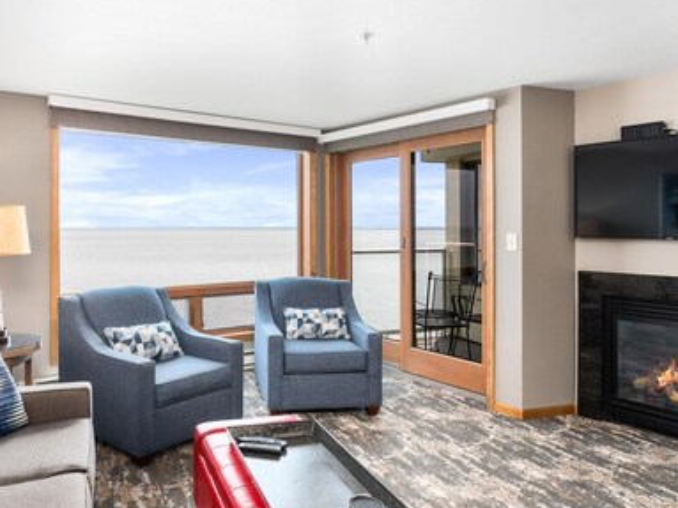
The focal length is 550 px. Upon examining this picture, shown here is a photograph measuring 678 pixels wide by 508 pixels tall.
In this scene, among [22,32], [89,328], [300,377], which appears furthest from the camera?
[300,377]

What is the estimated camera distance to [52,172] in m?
3.81

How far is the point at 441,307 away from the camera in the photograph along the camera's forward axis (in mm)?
4731

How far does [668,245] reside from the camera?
3.84m

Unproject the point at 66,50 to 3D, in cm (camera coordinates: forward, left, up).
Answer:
(290, 150, 112)

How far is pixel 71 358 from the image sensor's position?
3109mm

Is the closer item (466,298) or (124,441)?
(124,441)

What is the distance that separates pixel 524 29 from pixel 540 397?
2441 mm

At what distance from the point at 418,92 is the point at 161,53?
1.88m

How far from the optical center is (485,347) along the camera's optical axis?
4213mm

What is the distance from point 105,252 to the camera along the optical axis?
431 centimetres

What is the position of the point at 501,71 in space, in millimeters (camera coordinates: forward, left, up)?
(3611, -984, 1122)

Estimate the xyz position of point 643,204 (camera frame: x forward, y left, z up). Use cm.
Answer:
(384, -194, 31)

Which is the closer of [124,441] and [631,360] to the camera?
[124,441]

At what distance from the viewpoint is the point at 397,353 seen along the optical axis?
515 centimetres

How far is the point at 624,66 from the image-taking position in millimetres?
3639

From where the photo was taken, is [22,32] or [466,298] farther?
[466,298]

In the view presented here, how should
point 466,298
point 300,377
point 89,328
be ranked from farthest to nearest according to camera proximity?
1. point 466,298
2. point 300,377
3. point 89,328

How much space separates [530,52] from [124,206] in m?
3.18

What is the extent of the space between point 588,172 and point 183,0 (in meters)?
2.96

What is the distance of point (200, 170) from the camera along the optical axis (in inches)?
197

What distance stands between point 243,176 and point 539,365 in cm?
306

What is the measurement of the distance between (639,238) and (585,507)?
1937 mm
